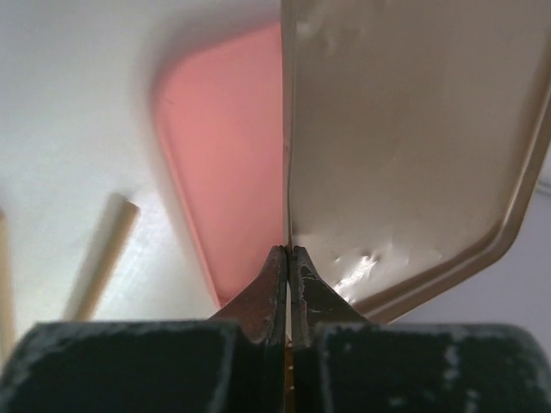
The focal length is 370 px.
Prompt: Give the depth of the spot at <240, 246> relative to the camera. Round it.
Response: 31 cm

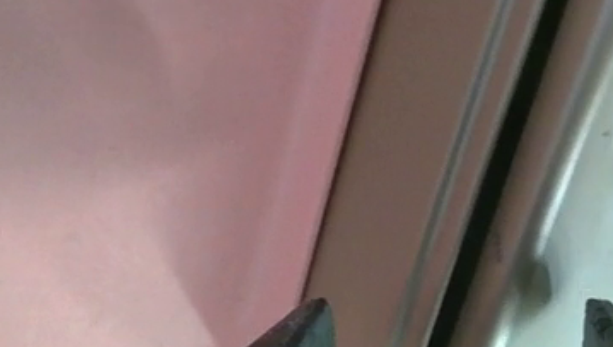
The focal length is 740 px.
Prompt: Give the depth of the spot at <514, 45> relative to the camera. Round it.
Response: 14 cm

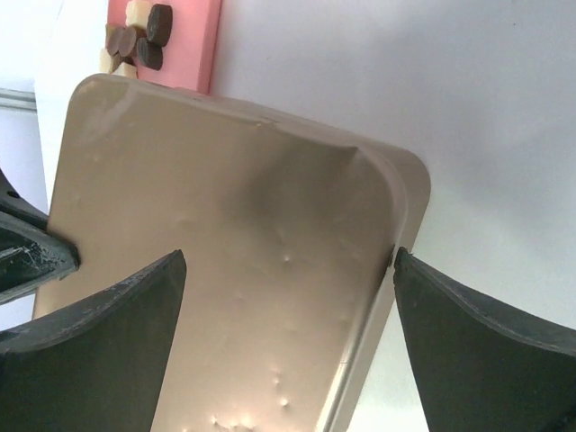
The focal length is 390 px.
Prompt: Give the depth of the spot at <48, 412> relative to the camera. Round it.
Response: 7 cm

